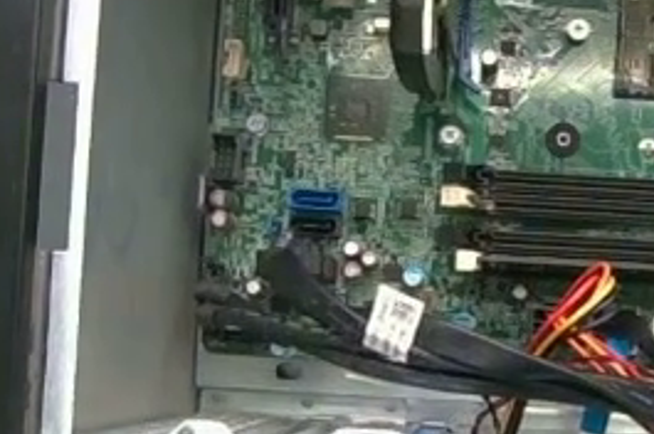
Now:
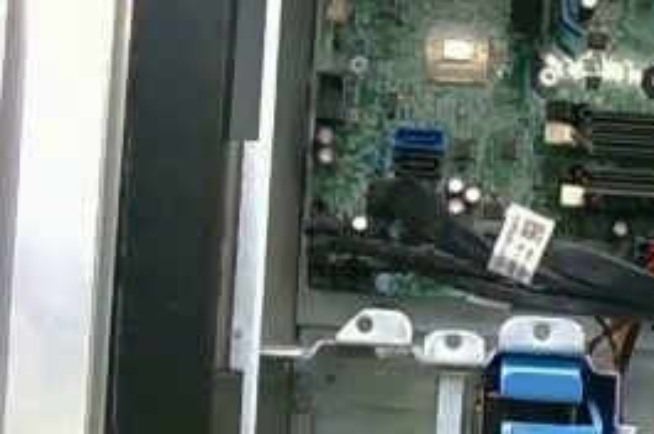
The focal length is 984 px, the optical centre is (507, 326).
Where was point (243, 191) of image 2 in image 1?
[52, 302]
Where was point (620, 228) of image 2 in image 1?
[520, 291]
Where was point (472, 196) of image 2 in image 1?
[368, 259]
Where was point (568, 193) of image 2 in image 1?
[463, 259]
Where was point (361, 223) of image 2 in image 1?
[255, 286]
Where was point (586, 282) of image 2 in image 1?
[460, 362]
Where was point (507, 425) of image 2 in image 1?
out of view
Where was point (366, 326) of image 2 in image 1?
out of view
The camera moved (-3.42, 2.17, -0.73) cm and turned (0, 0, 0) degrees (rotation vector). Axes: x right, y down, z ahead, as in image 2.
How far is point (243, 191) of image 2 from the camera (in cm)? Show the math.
Same point in image 1: (52, 302)
Lens distortion: small
With the camera's turn undone = (52, 302) rotated by (0, 0, 0) degrees = (52, 302)
Parallax in x = 52 - 243 = -191 px
Pixels from centre = 52 - 507 = -455 px
Depth = (focal length * move right - pixels from centre * move ahead) / parallax = (984 * (-3.42) - (-455) * (-0.73)) / (-191) = (-3365.28 - 332.15) / (-191) = -3697.43 / (-191) = 19.4 cm
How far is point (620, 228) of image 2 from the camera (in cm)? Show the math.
Same point in image 1: (520, 291)
Lens distortion: small
With the camera's turn undone = (520, 291) rotated by (0, 0, 0) degrees = (520, 291)
Parallax in x = 520 - 620 = -100 px
Pixels from centre = 520 - 507 = 13 px
Depth = (focal length * move right - pixels from centre * move ahead) / parallax = (984 * (-3.42) - 13 * (-0.73)) / (-100) = (-3365.28 - (-9.49)) / (-100) = -3355.79 / (-100) = 33.6 cm
